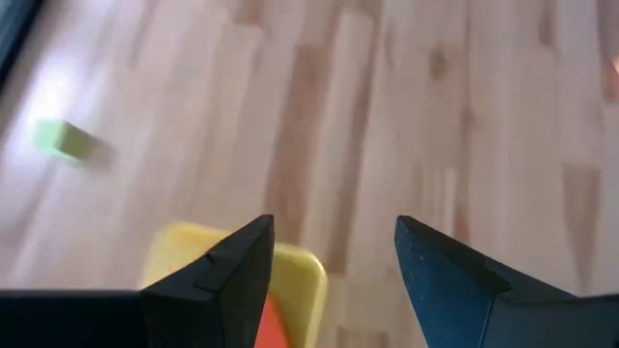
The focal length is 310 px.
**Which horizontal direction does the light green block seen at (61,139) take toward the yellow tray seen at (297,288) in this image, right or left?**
Right.

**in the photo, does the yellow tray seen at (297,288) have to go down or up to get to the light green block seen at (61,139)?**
Up.

